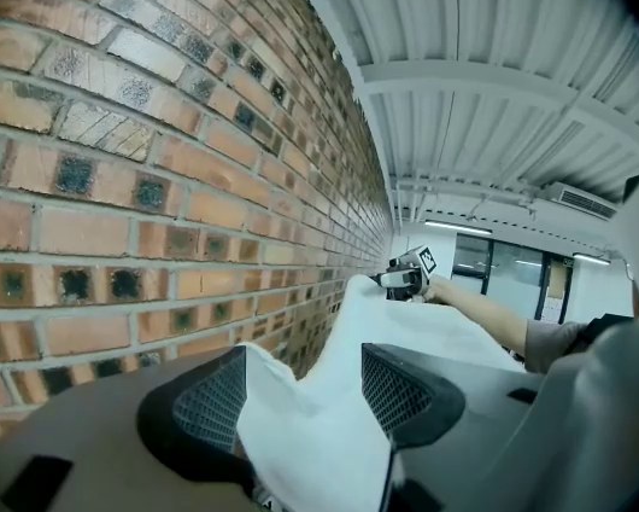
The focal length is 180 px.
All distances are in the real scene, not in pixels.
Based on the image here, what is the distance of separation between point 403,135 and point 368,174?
3.231 ft

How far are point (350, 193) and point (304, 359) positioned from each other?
0.763 meters

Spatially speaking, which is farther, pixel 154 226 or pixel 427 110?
pixel 427 110

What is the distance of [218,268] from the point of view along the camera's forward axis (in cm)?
28.7

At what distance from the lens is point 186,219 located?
0.727 ft

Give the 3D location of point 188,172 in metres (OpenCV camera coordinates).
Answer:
(-0.184, -0.122, 0.210)

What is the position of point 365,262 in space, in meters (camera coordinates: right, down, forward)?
(0.379, 0.054, 1.475)

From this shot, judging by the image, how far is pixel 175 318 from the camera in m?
0.222

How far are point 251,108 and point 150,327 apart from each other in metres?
0.409

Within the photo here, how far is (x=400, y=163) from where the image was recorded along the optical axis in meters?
2.123

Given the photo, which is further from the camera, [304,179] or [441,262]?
[441,262]

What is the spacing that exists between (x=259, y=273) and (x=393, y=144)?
2101 millimetres

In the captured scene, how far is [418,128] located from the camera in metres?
1.426

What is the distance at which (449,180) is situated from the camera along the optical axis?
2.147 metres

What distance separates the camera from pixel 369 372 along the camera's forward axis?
0.274ft

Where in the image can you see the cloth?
(318, 472)

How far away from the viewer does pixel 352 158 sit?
813mm

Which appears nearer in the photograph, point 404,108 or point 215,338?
point 215,338
